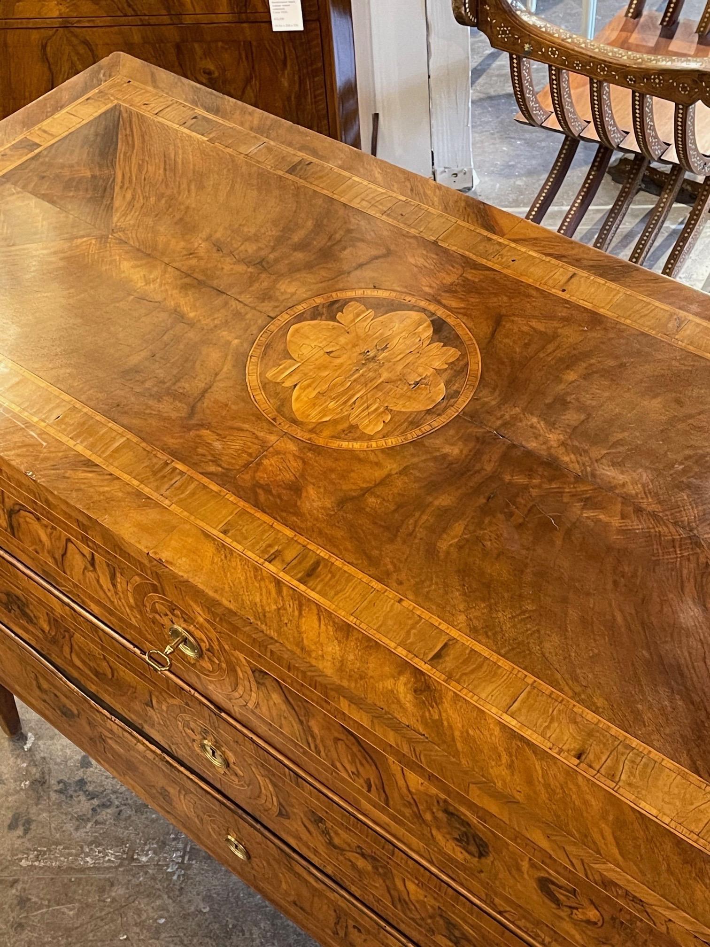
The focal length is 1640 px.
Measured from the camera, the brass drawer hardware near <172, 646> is 1.68 meters away.
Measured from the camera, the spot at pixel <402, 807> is 1.58 meters away.
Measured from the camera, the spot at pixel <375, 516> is 1.63 meters away.
